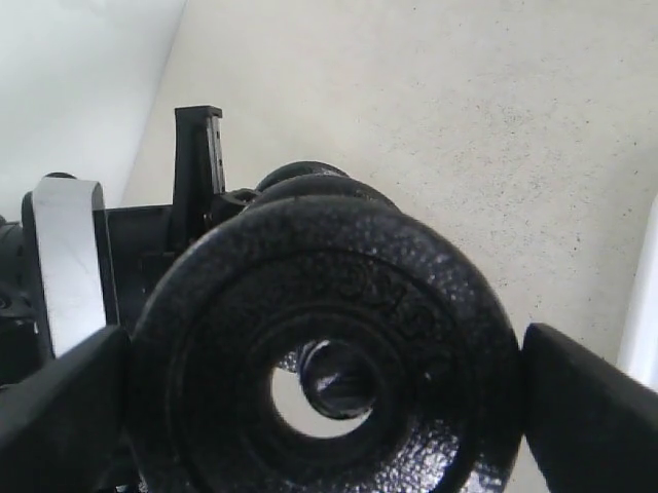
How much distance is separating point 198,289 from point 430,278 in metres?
0.045

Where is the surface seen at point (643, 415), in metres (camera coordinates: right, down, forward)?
(0.045, 0.027, 0.073)

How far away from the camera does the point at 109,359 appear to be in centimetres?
9.5

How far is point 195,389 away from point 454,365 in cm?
5.1

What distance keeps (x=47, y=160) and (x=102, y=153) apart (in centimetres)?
8.2

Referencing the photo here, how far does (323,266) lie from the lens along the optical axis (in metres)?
0.098

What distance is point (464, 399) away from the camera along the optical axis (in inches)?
3.91

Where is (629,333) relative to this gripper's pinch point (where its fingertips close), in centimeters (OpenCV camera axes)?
(14.9, 2.1, 13.1)

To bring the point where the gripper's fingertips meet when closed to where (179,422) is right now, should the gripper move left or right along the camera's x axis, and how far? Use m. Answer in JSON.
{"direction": "left", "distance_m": 0.028}

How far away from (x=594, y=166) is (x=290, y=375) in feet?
0.807

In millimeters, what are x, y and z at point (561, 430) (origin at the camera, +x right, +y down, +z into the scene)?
(42, 36, 91)

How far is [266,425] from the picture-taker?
0.248 feet

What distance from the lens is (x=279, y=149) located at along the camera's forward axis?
20.93 inches

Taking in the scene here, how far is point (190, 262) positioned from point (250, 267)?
0.012 meters

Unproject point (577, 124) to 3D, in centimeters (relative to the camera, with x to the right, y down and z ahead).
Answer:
(14.0, -5.7, 28.6)

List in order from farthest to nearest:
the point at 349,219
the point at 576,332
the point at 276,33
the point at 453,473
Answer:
the point at 276,33
the point at 576,332
the point at 349,219
the point at 453,473

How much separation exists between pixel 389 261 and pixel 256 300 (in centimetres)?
2.7

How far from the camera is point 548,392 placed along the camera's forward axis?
0.313 ft

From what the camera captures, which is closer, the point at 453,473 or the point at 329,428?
the point at 453,473

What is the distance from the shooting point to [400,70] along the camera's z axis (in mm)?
404

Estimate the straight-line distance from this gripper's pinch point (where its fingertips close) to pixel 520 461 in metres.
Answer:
0.224

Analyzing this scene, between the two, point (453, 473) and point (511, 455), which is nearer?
point (453, 473)

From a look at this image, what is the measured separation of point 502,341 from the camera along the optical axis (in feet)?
0.325

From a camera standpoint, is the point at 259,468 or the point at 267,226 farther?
the point at 267,226

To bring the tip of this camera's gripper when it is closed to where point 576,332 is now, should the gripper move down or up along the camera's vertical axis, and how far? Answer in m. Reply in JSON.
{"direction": "down", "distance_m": 0.025}

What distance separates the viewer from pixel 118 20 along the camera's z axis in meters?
0.780

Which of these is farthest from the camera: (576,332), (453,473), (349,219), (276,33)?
(276,33)
